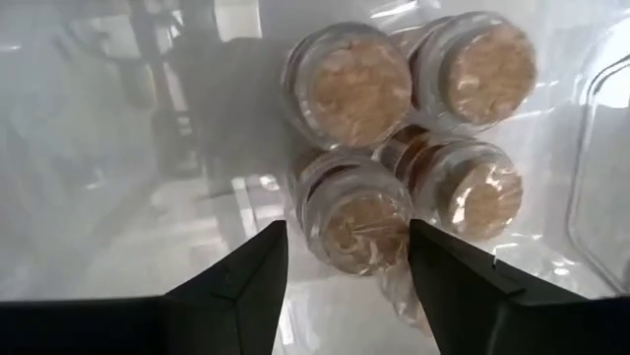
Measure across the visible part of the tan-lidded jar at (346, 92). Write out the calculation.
Physical span ~ 3.6 cm
Edge pixels: (344, 23), (348, 147)
Span in pixels = sqrt((348 - 344)**2 + (147 - 23)**2) = 124 px
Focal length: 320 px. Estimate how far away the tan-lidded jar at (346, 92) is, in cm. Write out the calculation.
Distance = focal length * physical span / span in pixels = 320 * 3.6 / 124 = 9.3 cm
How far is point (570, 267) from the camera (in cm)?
22.6
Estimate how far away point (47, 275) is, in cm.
14.7
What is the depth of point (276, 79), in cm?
14.4
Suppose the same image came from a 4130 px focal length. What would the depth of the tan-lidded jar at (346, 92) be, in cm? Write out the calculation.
Distance = focal length * physical span / span in pixels = 4130 * 3.6 / 124 = 119.9 cm
